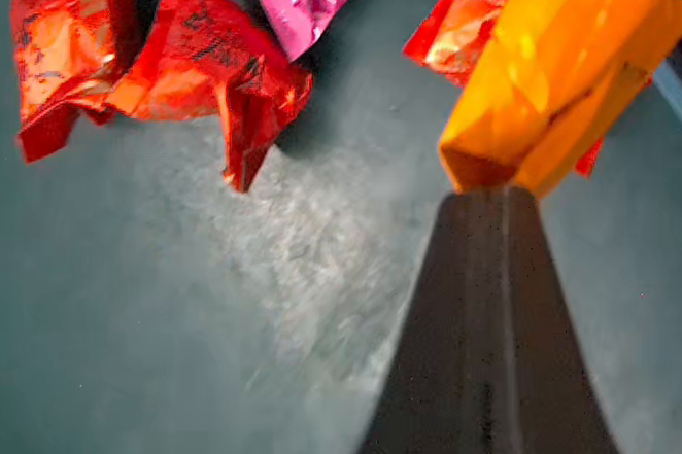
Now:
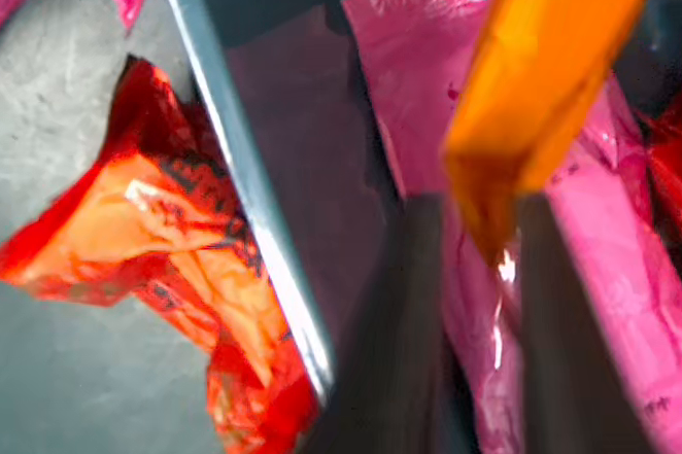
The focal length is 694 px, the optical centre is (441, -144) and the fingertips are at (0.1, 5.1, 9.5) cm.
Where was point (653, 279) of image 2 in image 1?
out of view
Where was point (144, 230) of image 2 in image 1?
[487, 3]
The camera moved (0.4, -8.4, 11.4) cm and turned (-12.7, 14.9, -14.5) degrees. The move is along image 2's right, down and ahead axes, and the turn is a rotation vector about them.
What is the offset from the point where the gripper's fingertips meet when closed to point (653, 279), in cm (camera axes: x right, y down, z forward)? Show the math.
Match in image 1: out of view, so can't triangulate
Depth ≈ 14.7 cm
Right of the camera ≈ 4.5 cm
Down from the camera ≈ 8.4 cm
Offset = (right, down, depth) − fingertips = (4.5, 8.4, 14.7) − (0.1, 5.1, 9.5) = (4.4, 3.3, 5.2) cm
Would the fingertips close on that exact spot? no
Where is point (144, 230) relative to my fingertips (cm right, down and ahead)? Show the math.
Match in image 1: (487, 3)
Lens distortion: small
Corrected for the turn = (487, 3) rotated by (12.7, -14.9, 14.5) degrees = (288, -167)
Parallax in y = -167 − 230 = -397 px
Pixels from centre = -167 − (-144) = -23 px
Depth = (focal length × move down − pixels from centre × move ahead) ÷ parallax = (694 × (-8.4) − (-23) × 11.4) ÷ (-397) = (-5829.6 − (-262.2)) ÷ (-397) = -5567.4 ÷ (-397) = 14.0 cm
Right of the camera ≈ -6.0 cm
Down from the camera ≈ 7.1 cm
Offset = (right, down, depth) − fingertips = (-6.0, 7.1, 14.0) − (0.1, 5.1, 9.5) = (-6.1, 2.0, 4.5) cm
Would the fingertips close on that exact spot? no
